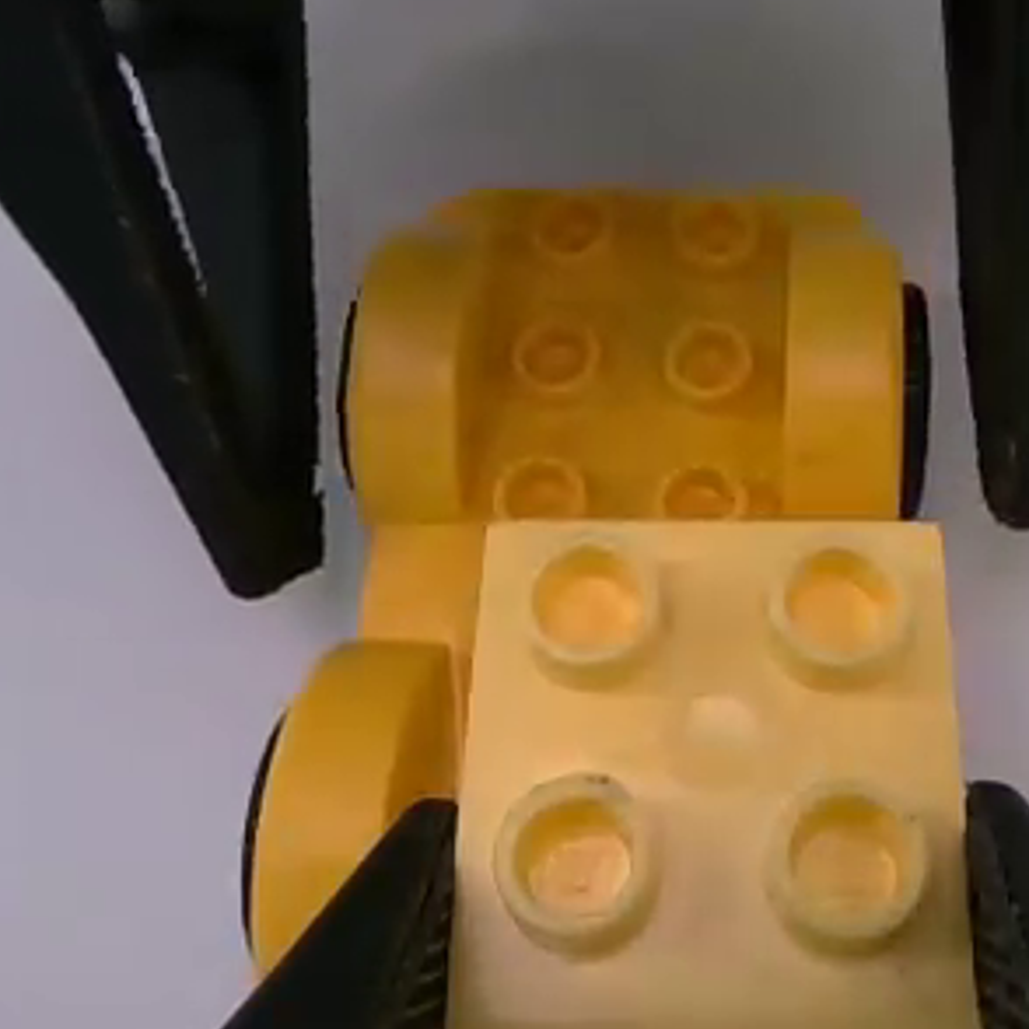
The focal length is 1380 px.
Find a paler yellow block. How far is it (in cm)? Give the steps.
Location: (712, 950)
Edges: (460, 859), (960, 859)
Size in the image = 960 - 460 = 500 px
Actual size ≈ 3.1 cm
Distance from the camera = focal length * actual size / size in the image = 1380 * 3.1 / 500 = 8.6 cm
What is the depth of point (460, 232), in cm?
13.8
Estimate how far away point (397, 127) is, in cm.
18.9
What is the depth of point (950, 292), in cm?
17.2
